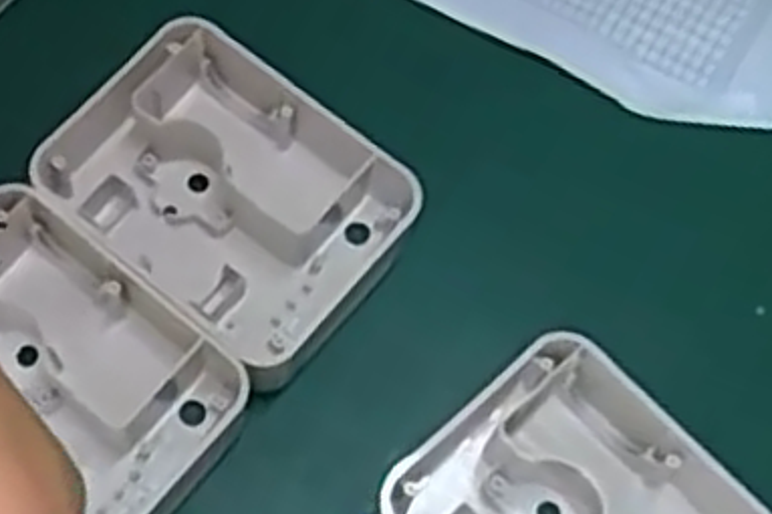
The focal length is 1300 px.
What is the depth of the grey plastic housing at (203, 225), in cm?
50.8
